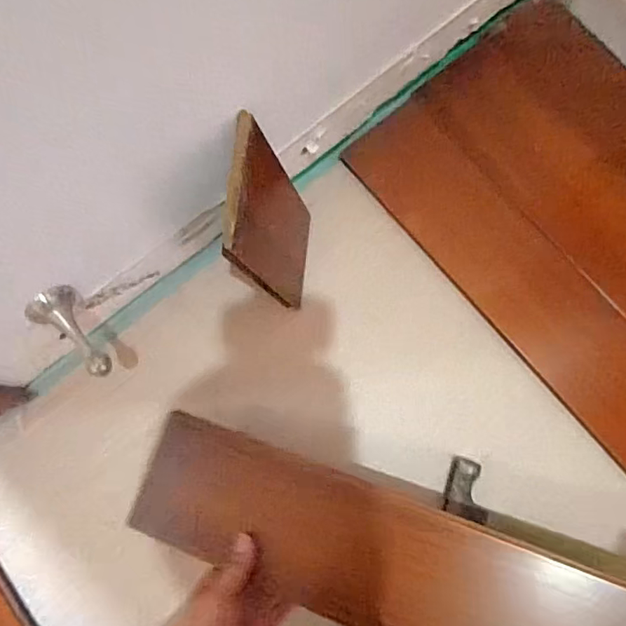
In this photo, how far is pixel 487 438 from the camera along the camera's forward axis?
61.9 centimetres

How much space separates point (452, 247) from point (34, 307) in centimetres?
47.5

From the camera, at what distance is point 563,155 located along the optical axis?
26.43 inches

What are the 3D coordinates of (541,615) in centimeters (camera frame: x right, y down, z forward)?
(20.6, 27.3, 44.4)

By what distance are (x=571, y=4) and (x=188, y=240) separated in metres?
0.61

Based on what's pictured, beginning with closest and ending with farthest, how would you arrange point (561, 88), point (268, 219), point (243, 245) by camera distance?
1. point (243, 245)
2. point (268, 219)
3. point (561, 88)

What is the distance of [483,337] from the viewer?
63.0cm

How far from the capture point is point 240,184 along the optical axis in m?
0.45

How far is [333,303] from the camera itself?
25.62 inches

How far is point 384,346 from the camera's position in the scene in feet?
2.11

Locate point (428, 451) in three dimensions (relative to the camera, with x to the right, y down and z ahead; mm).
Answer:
(142, 170, 618)

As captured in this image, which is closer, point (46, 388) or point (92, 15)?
point (92, 15)

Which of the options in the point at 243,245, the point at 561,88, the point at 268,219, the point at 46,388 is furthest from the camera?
the point at 561,88

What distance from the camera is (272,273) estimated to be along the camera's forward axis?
1.780 ft

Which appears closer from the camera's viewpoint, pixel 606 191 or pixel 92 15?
pixel 92 15

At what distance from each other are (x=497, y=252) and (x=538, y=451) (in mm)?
252

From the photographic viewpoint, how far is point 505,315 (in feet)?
2.09

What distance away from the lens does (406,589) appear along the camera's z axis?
1.522ft

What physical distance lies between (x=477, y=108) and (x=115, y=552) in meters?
0.72

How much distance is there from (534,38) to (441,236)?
1.014 ft

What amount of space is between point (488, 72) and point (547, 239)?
0.24m

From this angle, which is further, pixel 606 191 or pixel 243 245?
pixel 606 191

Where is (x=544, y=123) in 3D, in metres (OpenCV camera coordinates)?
(0.306, -0.250, 0.684)
